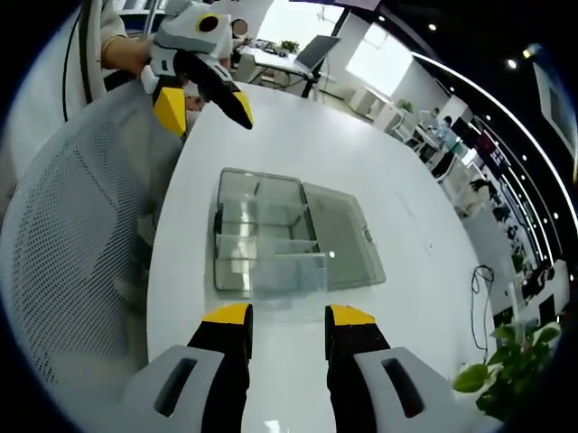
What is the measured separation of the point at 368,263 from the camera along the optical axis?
0.25 m

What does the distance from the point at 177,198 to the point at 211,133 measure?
7.51 inches

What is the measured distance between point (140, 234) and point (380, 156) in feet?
2.39

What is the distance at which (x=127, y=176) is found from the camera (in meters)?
0.18

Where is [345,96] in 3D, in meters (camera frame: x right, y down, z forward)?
(1.453, -3.220, 4.062)

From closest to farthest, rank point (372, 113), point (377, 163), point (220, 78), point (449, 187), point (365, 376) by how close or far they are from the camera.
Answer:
1. point (365, 376)
2. point (220, 78)
3. point (377, 163)
4. point (449, 187)
5. point (372, 113)

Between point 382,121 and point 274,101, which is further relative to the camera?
point 382,121

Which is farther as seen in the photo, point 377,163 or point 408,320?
point 377,163

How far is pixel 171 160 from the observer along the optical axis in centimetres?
27.9

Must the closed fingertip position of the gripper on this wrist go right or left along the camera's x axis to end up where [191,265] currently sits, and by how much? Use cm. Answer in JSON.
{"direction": "left", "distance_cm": 11.7}

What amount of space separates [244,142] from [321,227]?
0.24 meters

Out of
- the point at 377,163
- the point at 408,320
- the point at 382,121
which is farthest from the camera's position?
the point at 382,121

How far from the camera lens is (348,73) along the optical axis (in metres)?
3.56

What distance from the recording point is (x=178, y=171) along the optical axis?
264 mm

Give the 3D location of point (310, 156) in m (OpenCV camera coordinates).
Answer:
(0.047, -0.147, 0.420)

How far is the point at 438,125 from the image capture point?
110.04 inches

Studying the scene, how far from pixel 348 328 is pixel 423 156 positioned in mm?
4319

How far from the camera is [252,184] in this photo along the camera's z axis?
0.873 ft

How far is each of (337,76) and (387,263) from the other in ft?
16.58

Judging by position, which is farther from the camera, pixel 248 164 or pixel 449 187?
pixel 449 187

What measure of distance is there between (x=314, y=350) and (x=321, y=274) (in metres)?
0.10

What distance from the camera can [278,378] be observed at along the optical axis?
15.5 cm

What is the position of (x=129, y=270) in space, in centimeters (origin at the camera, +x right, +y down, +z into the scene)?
(-19.2, 6.0, 16.4)

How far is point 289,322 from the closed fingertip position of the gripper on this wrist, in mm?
94

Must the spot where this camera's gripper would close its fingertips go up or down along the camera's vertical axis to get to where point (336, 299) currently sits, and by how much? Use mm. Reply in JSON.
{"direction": "down", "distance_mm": 45}

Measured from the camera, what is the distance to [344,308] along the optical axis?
9.4 centimetres

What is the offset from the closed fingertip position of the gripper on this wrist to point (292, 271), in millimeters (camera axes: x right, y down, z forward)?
(-1, -7, 75)
